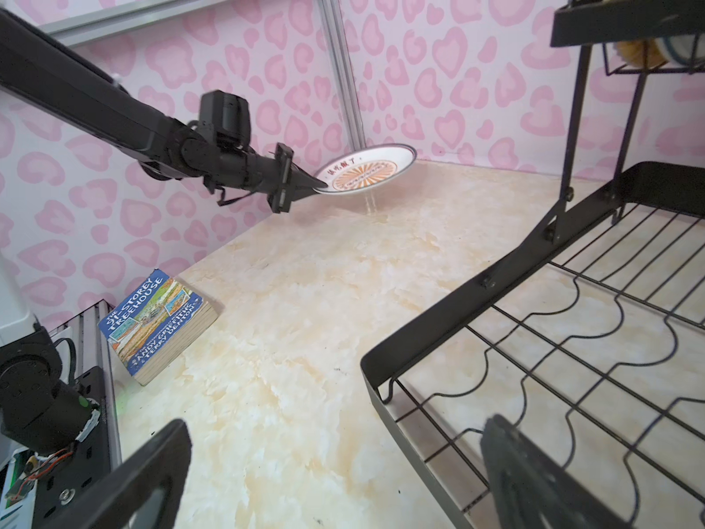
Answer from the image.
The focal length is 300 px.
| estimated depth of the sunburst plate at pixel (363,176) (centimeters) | 58 |
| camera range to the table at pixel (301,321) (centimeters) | 41 |
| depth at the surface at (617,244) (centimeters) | 37 |
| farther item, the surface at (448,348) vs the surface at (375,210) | surface at (375,210) |
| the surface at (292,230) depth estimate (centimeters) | 61 |
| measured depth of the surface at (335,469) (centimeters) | 26 |
